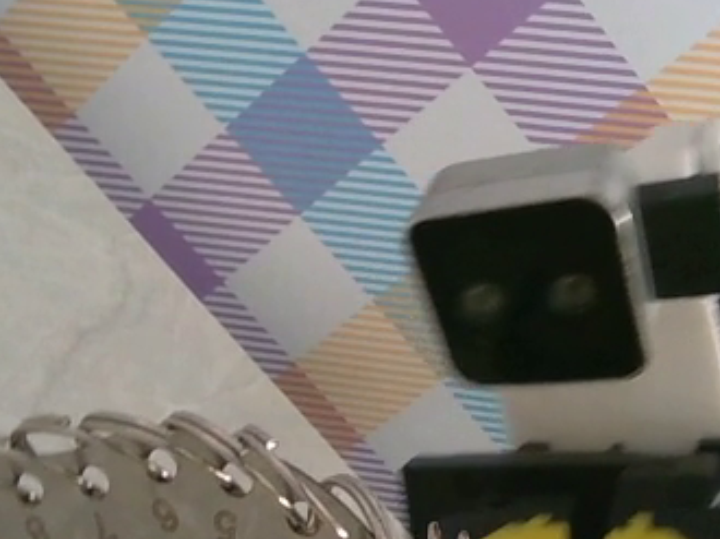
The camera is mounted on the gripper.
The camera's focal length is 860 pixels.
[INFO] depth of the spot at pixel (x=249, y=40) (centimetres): 65.9
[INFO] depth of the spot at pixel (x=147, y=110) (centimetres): 69.2
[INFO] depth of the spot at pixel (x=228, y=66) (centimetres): 66.8
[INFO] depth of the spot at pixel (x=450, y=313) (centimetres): 16.8
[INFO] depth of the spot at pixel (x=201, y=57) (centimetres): 67.1
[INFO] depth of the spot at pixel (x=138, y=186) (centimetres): 71.1
